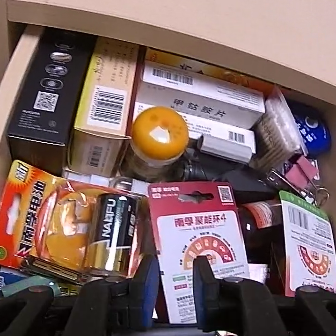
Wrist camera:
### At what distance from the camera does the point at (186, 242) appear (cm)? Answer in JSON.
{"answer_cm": 26.7}

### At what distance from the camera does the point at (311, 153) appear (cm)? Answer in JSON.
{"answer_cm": 35.9}

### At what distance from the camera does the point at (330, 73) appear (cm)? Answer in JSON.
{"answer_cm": 30.8}

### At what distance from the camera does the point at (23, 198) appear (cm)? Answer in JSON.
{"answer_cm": 26.9}

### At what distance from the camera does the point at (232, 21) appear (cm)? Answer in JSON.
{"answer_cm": 29.4}

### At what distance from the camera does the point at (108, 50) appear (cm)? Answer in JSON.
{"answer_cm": 30.8}

